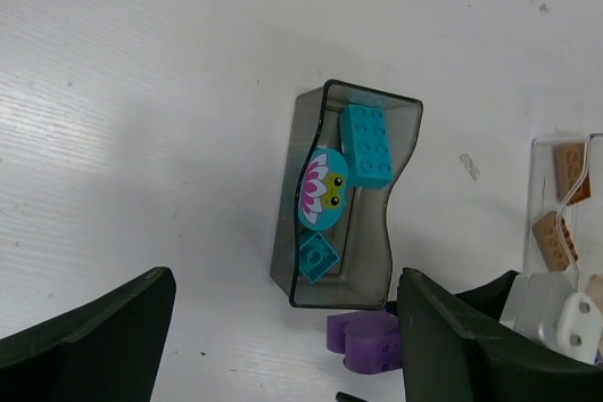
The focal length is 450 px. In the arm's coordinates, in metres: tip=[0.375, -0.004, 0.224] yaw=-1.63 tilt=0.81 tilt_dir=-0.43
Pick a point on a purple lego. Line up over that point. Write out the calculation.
Purple lego: pixel (363, 334)
Spot straight below the gripper: (187, 215)
Gap right in the image: about 0.133 m
Gap up in the image: about -0.097 m
Image right, in the arm's axes = (cos(yaw), sin(yaw)) = (cos(-1.63), sin(-1.63)) = (-0.059, -0.998)
Image up, in the arm's axes = (-sin(yaw), cos(yaw)) = (0.998, -0.059)
Move = gap right * image right + gap up * image up = 0.133 * (-0.059, -0.998) + (-0.097) * (0.998, -0.059) = (-0.105, -0.127) m
New position = tip + move = (0.375, -0.004) + (-0.105, -0.127) = (0.270, -0.131) m
Distance to move = sqrt((-0.105)^2 + (-0.127)^2) = 0.165 m
Lined up to begin with (within 0.02 m)? 0.165 >= 0.02, so no
